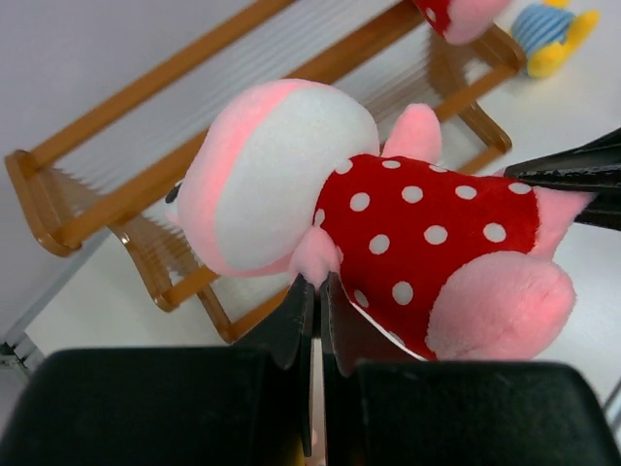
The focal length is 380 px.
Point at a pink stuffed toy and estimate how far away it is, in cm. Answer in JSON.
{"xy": [441, 252], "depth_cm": 12.9}
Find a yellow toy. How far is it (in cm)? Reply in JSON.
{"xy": [550, 33], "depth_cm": 52.5}
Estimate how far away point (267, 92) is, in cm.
16.5
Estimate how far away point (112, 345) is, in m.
0.577
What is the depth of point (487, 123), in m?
0.541
